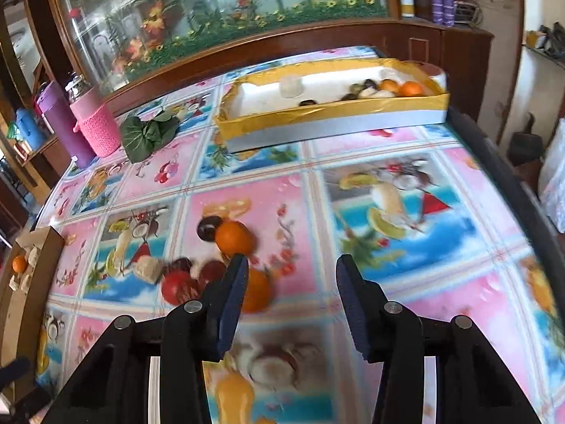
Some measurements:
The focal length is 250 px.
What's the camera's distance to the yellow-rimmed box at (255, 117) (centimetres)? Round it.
Roughly 26 centimetres from the viewpoint.

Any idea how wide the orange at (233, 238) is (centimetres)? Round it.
About 4 centimetres.

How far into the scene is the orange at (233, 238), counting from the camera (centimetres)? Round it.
That's 18 centimetres.

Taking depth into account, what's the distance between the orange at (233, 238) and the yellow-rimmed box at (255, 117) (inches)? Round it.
Close to 6 inches.

